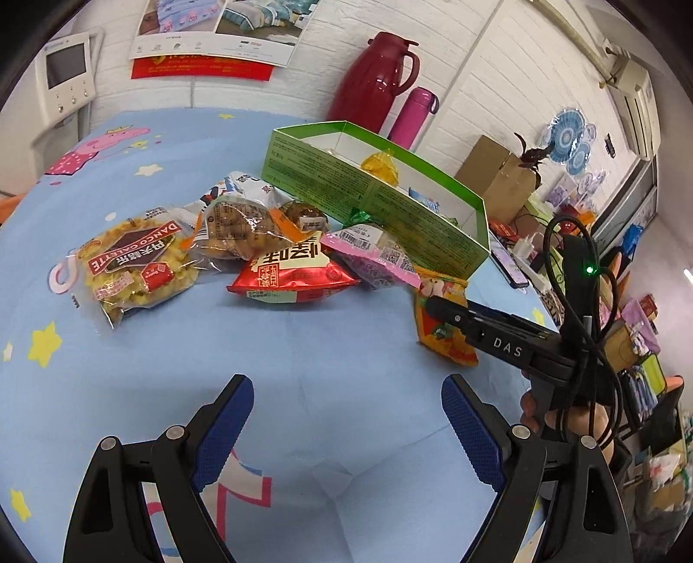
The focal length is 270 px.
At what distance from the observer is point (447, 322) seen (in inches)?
8.11

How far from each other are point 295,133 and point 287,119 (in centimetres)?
32.5

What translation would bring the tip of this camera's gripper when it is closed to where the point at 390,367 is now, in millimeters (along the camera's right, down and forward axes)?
(32, 13, 67)

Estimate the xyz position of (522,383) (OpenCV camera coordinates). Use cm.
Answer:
(19.7, 8.8, 24.6)

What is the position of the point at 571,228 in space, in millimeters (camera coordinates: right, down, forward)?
(1275, -432, 1072)

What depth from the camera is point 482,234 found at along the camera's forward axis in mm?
290

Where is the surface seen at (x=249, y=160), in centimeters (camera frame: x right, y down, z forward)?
(-13.9, -20.5, 31.9)

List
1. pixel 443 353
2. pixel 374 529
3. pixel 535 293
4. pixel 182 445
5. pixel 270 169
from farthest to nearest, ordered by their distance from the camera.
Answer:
pixel 535 293, pixel 270 169, pixel 443 353, pixel 374 529, pixel 182 445

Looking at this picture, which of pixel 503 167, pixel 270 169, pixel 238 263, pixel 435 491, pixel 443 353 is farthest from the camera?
pixel 503 167

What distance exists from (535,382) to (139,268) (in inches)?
11.06

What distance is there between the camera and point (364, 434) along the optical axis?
15.8 centimetres

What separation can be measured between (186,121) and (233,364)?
51.8cm

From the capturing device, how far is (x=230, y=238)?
0.546 ft

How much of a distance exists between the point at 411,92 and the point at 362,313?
22.19 inches

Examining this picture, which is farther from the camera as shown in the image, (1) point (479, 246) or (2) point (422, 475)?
(1) point (479, 246)

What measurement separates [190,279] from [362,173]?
18.5 cm

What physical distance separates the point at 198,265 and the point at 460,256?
239mm

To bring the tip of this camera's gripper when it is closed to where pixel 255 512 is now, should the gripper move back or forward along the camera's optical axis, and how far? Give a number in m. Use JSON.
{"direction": "back", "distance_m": 0.025}

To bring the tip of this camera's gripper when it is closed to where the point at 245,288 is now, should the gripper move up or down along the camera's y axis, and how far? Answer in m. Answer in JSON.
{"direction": "up", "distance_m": 0.045}

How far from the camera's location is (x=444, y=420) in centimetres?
18.4

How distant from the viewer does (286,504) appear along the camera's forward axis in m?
0.115

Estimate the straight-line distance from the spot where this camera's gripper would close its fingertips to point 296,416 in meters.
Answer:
0.049

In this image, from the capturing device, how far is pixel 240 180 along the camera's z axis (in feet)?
0.725

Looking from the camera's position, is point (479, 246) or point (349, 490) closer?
point (349, 490)

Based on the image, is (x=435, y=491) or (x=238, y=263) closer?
(x=435, y=491)

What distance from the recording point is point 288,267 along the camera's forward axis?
170mm

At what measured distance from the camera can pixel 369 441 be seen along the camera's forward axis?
156 millimetres
